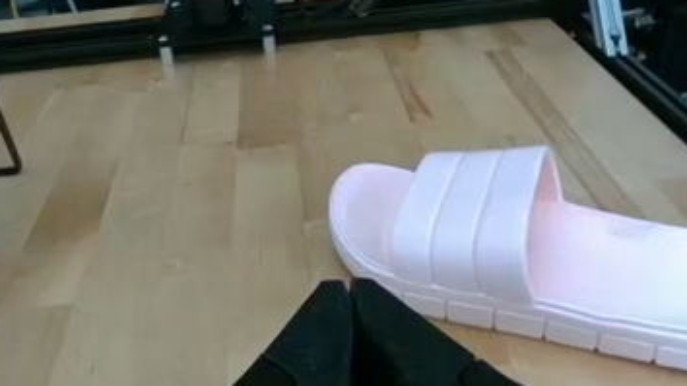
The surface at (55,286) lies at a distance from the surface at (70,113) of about 25.0 cm.
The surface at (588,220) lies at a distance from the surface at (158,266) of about 25.8 cm.
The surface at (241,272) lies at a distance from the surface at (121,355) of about 8.8 cm.
